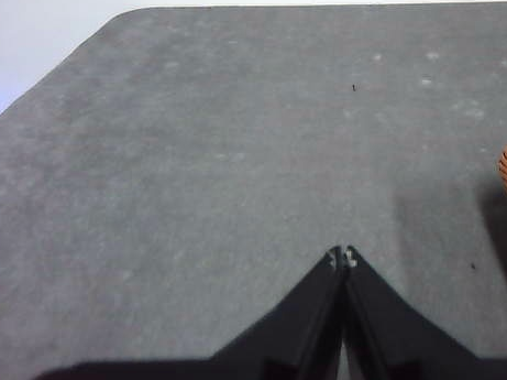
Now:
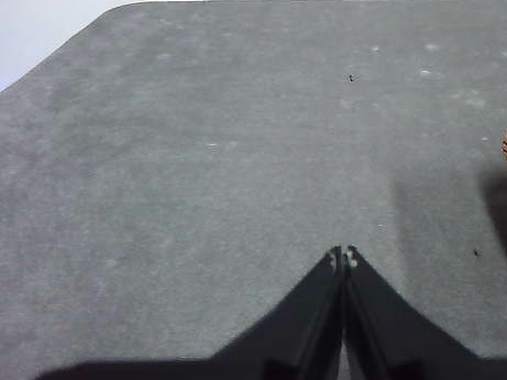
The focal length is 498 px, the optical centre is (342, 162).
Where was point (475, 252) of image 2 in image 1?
[473, 266]
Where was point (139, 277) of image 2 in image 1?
[153, 288]
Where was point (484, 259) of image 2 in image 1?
[481, 272]
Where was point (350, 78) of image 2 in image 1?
[353, 88]
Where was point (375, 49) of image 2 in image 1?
[377, 57]
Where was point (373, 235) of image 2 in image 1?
[375, 247]
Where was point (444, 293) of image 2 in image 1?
[443, 305]
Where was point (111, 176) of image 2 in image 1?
[124, 188]
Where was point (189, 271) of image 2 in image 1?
[201, 283]
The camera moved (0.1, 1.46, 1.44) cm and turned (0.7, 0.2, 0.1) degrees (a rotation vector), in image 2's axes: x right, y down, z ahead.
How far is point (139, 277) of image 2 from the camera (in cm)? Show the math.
Same point in image 1: (153, 288)
Lens distortion: small
With the camera's turn undone = (153, 288) rotated by (-0.7, -0.2, -0.1) degrees = (151, 295)
Parallax in y = 295 - 277 = 18 px
Pixels from centre = 295 - 162 = 133 px
Depth = (focal length × move down - pixels from centre × move ahead) / parallax = (498 × 1.46 - 133 × 1.44) / 18 = (727.08 - 191.52) / 18 = 535.56 / 18 = 29.8 cm
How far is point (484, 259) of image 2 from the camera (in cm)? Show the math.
Same point in image 1: (481, 272)
Lens distortion: small
With the camera's turn undone = (481, 272) rotated by (-0.7, -0.2, -0.1) degrees = (480, 278)
Parallax in y = 278 - 259 = 19 px
Pixels from centre = 278 - 162 = 116 px
Depth = (focal length × move down - pixels from centre × move ahead) / parallax = (498 × 1.46 - 116 × 1.44) / 19 = (727.08 - 167.04) / 19 = 560.04 / 19 = 29.5 cm
